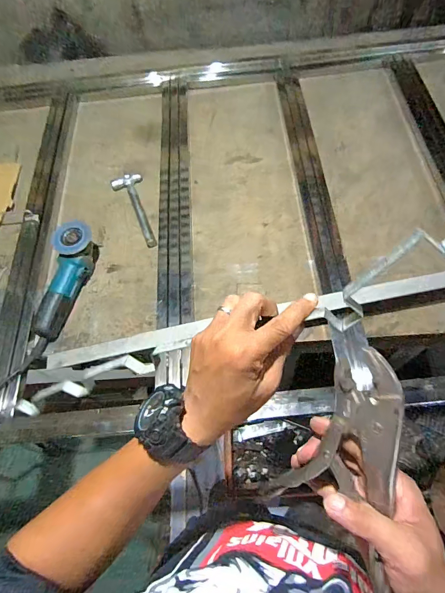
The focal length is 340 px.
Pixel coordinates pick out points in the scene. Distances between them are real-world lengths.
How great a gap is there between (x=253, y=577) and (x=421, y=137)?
1.179 m

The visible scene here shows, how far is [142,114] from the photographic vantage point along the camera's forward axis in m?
1.165

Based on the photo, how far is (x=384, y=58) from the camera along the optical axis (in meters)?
1.148

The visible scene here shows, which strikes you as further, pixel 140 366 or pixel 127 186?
pixel 127 186

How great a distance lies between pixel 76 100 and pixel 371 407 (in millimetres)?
1381

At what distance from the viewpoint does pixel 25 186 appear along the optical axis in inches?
42.22

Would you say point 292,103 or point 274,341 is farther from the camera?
point 292,103

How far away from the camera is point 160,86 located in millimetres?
1204

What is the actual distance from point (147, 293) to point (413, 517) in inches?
28.62

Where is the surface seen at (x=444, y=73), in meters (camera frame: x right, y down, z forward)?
(0.719, -0.718, 1.074)

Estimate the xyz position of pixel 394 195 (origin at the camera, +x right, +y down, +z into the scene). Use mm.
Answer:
(476, -278, 914)

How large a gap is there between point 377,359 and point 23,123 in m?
1.350

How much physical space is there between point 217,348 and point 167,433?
84 mm

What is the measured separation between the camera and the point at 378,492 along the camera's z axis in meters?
0.254

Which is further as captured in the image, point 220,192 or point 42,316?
point 220,192

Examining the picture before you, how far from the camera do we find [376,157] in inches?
39.16

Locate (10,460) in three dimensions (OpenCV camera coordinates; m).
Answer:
(-0.863, 0.676, 1.416)

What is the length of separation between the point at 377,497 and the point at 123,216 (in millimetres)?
904

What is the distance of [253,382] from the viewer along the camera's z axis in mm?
286

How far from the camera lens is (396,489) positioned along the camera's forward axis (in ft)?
0.843

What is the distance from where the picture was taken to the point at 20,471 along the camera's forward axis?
1407mm

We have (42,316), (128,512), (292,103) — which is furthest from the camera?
(292,103)

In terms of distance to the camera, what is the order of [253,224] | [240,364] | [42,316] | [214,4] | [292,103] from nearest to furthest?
[240,364] < [42,316] < [253,224] < [292,103] < [214,4]
